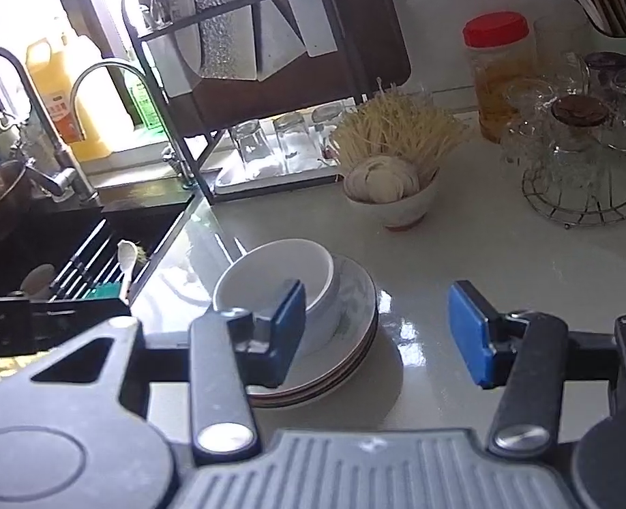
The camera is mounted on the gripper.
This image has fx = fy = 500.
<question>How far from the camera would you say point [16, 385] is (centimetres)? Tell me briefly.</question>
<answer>Looking through the camera, point [16, 385] is about 6.7 cm away.</answer>
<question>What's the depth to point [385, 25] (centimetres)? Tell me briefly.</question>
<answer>Point [385, 25] appears at a camera distance of 63.9 cm.</answer>
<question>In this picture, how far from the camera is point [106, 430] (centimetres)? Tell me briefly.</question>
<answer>Looking through the camera, point [106, 430] is about 6.1 cm away.</answer>
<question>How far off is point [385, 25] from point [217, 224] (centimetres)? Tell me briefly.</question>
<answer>Between point [217, 224] and point [385, 25], the distance is 38.0 cm.</answer>
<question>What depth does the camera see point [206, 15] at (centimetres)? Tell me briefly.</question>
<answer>Point [206, 15] sits 59.2 cm from the camera.</answer>
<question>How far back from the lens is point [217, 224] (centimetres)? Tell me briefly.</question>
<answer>Looking through the camera, point [217, 224] is about 75.3 cm away.</answer>
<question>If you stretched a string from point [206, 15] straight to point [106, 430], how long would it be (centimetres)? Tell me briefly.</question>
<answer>The distance from point [206, 15] to point [106, 430] is 63.5 cm.</answer>
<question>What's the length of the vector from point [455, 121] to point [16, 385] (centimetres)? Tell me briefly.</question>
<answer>Taking depth into account, point [455, 121] and point [16, 385] are 56.2 cm apart.</answer>
